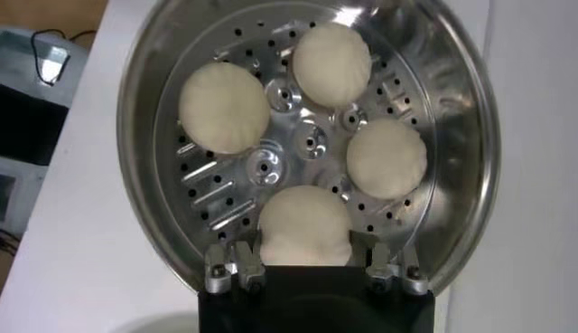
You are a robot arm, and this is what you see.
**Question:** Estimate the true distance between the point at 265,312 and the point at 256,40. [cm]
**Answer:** About 24.3 centimetres

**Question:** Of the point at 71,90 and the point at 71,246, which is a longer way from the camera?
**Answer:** The point at 71,90

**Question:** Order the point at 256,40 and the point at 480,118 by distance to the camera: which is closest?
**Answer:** The point at 480,118

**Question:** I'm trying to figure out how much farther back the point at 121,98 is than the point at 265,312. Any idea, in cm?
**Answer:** About 6.3 centimetres

